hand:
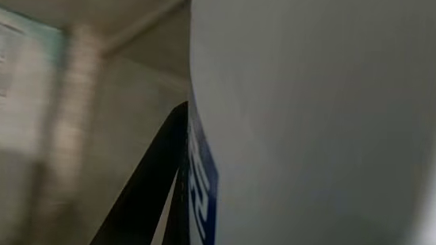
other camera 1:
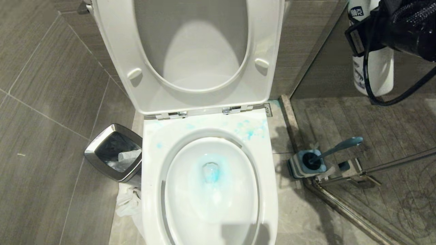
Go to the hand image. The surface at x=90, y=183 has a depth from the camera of 30.4 in.
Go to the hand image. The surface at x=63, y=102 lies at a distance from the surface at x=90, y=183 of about 5.0 in.
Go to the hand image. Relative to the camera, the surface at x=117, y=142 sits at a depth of 32.4 in.
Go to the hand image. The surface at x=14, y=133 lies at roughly 30.5 in from the camera.
